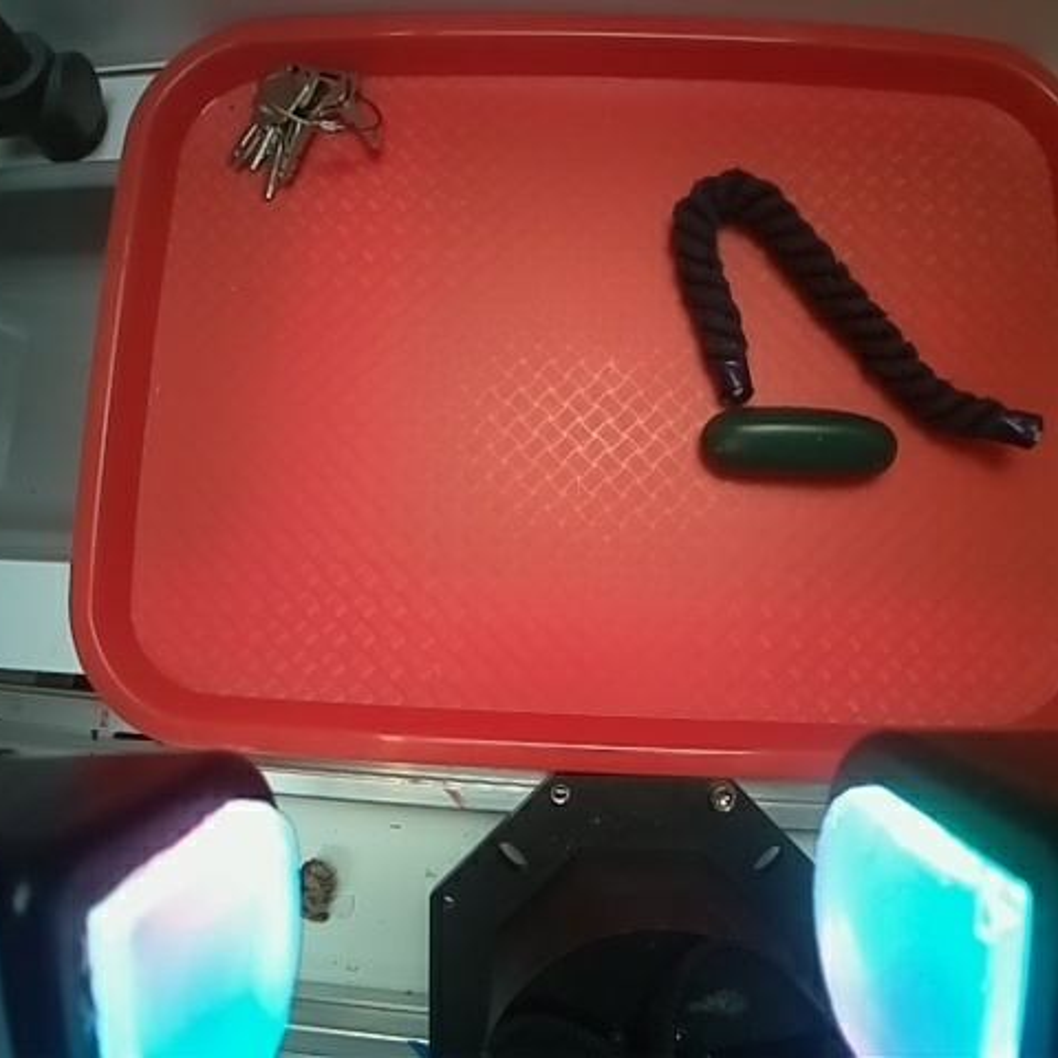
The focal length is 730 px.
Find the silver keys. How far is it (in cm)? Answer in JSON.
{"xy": [294, 122], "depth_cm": 30.2}
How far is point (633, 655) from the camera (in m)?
0.285
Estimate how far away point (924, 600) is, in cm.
28.2
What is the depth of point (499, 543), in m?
0.291
